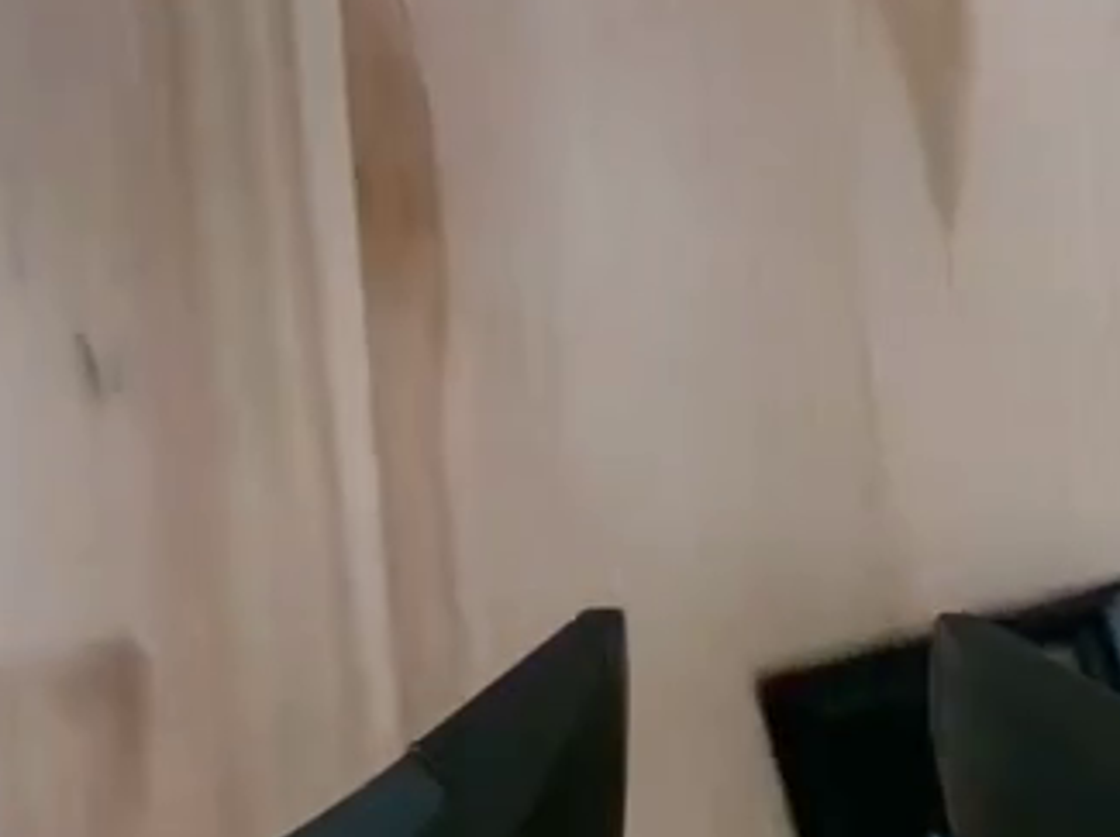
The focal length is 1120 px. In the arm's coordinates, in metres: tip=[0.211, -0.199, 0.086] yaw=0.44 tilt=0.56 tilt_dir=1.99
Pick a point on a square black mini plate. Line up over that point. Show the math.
Square black mini plate: at (877, 776)
Going straight down, the gripper lands at: (746, 695)
Gap right in the picture ~ 0.021 m
Gap up in the picture ~ -0.014 m
Picture right, in the arm's axes = (cos(yaw), sin(yaw)) = (cos(0.44), sin(0.44)) = (0.905, 0.426)
Picture up, in the arm's axes = (-sin(yaw), cos(yaw)) = (-0.426, 0.905)
Move = gap right * picture right + gap up * picture up = 0.021 * (0.905, 0.426) + (-0.014) * (-0.426, 0.905) = (0.025, -0.004) m
Target = tip + move = (0.211, -0.199) + (0.025, -0.004) = (0.236, -0.203) m
Distance to move = sqrt(0.025**2 + (-0.004)**2) = 0.025 m
Lined up before moving (within 0.02 m)? 0.025 >= 0.02, so no
